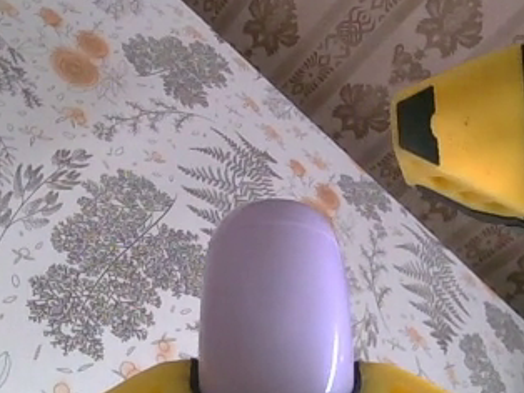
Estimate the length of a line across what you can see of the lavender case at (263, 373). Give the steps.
Physical size: about 1.9 cm
Edge pixels: (197, 373), (354, 373)
Size in pixels = 354 - 197 = 157 px
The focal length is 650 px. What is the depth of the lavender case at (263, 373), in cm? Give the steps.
Depth = focal length * physical size / size in pixels = 650 * 1.9 / 157 = 7.9 cm
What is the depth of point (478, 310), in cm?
64.6
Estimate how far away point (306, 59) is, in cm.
73.3
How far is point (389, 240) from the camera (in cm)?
62.7
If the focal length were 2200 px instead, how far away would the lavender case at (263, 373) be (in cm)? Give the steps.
Depth = focal length * physical size / size in pixels = 2200 * 1.9 / 157 = 26.6 cm
